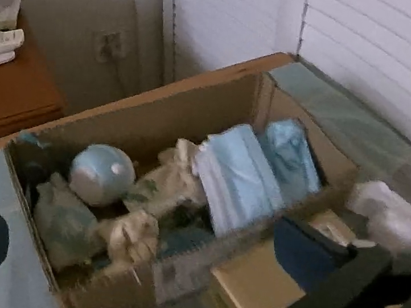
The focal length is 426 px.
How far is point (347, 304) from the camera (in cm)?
6.9
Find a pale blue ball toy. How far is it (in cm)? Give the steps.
Pixel: (101, 174)
Opposite edges: (79, 197), (124, 152)
Size in pixels = √((124 − 79)² + (197 − 152)²) = 64 px
Physical size ≈ 4.7 cm
Depth = focal length × physical size / size in pixels = 426 × 4.7 / 64 = 31.3 cm
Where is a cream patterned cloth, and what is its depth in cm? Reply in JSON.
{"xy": [132, 231], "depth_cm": 25.4}
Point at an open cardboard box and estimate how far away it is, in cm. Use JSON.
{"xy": [89, 296], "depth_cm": 21.8}
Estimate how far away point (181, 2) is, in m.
0.90
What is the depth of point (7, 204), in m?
0.34
